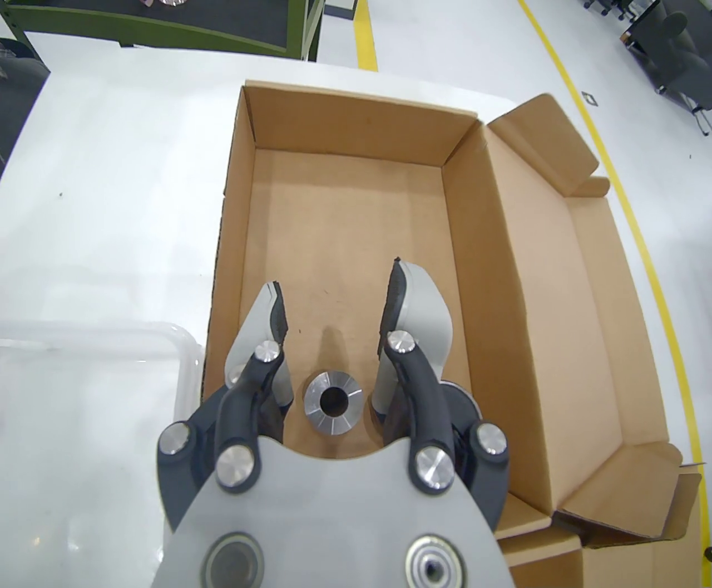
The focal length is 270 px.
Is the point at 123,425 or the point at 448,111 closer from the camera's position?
the point at 123,425

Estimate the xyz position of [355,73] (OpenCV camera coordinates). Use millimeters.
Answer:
(9, -265, 324)

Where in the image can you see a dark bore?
(332, 402)

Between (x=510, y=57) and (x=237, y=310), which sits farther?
(x=510, y=57)

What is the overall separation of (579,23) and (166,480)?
3.61 m

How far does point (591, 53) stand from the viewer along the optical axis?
1.80 metres

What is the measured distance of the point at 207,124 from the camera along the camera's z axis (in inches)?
10.62

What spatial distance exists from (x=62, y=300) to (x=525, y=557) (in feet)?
1.24

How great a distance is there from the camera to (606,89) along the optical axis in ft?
5.46

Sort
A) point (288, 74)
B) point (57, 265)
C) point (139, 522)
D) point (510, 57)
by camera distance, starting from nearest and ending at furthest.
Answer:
point (139, 522) < point (57, 265) < point (288, 74) < point (510, 57)

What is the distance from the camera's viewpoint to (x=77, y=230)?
0.721 feet

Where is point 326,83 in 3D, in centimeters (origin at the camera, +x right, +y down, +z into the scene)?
(-2.6, -24.1, 31.1)

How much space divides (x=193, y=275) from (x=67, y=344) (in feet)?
0.35

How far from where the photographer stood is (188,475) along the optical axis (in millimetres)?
62

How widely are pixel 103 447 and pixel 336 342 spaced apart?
18.7 cm

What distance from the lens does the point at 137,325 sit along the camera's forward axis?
0.677ft

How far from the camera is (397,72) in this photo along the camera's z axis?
1.27 meters

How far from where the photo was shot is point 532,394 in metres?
0.18
